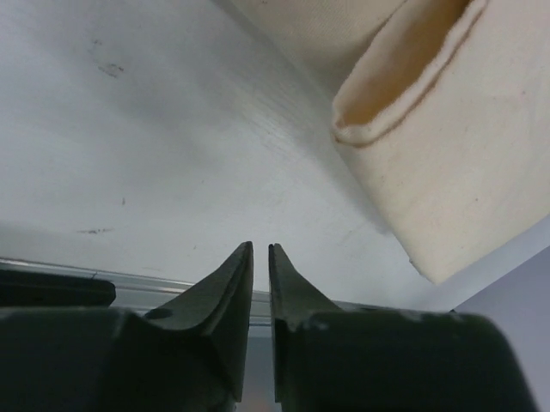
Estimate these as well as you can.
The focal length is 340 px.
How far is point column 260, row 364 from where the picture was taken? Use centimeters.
47.9 cm
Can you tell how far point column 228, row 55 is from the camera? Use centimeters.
15.7 cm
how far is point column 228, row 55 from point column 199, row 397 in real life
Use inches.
5.7 in
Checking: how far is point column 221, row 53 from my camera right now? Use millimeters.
155 mm
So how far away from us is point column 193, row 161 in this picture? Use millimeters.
195 mm
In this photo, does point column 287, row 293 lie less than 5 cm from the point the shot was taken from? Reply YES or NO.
NO
